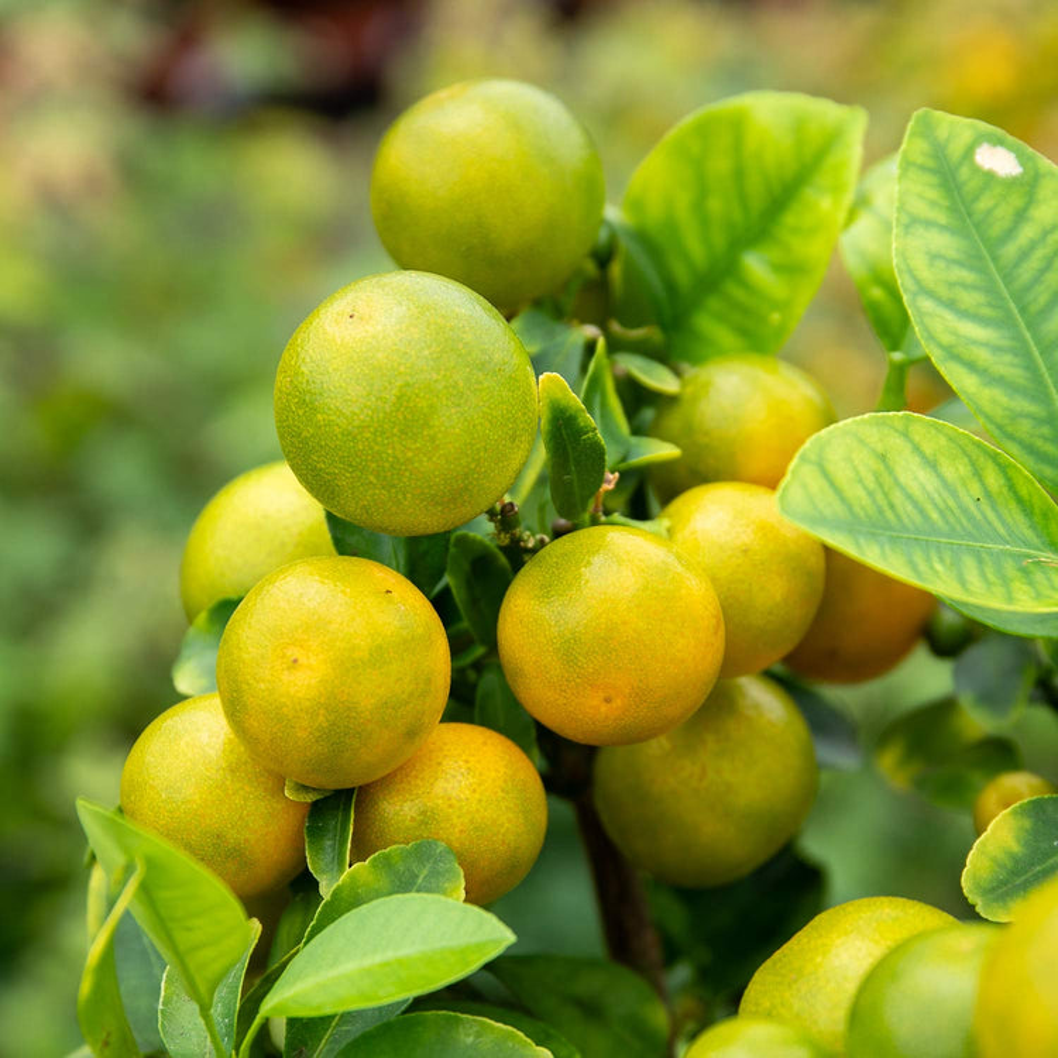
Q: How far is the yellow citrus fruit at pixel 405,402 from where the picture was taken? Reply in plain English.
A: From the lens, the yellow citrus fruit at pixel 405,402 is about 0.228 m away.
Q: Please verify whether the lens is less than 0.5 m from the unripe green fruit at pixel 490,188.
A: Yes
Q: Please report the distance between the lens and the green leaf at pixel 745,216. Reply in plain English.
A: In camera coordinates, the green leaf at pixel 745,216 has a depth of 0.286 m.
